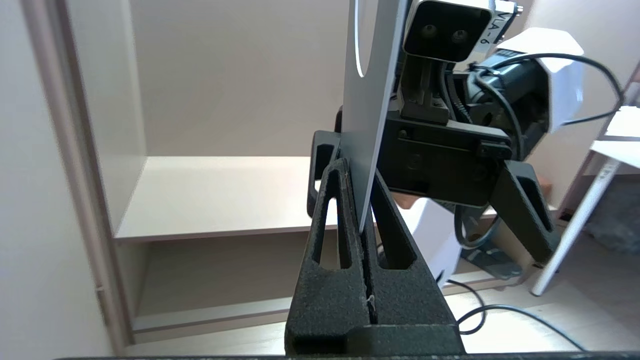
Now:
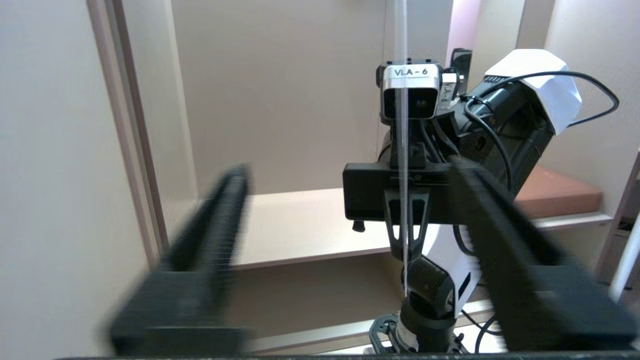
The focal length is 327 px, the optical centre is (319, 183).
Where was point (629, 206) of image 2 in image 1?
[572, 199]
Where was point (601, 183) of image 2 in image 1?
[552, 176]
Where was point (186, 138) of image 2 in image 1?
[134, 81]
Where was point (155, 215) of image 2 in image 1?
[89, 169]
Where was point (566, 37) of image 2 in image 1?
[545, 26]
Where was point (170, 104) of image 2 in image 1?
[114, 38]
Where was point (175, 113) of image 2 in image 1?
[121, 50]
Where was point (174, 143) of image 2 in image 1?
[118, 85]
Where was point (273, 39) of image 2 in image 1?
out of view
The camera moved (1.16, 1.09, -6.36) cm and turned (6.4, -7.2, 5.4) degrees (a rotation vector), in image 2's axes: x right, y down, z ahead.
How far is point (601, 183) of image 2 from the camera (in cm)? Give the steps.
In image 1: (552, 176)
Lens distortion: small
With the camera's turn undone = (552, 176) rotated by (-6.4, 7.2, -5.4) degrees = (620, 187)
Disparity in x = 620 - 601 = 19 px
Pixels from centre = 620 - 319 = 301 px
Depth = (focal length * move right - pixels from centre * move ahead) / disparity = (327 * 1.16 - 301 * (-6.36)) / 19 = (379.32 - (-1914.36)) / 19 = 2293.68 / 19 = 120.7 cm
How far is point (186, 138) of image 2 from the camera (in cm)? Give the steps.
In image 1: (134, 81)
Lens distortion: small
With the camera's turn undone = (134, 81) rotated by (-6.4, 7.2, -5.4) degrees = (182, 139)
Disparity in x = 182 - 186 = -4 px, too small to triangulate
Depth ~ 116.1 cm
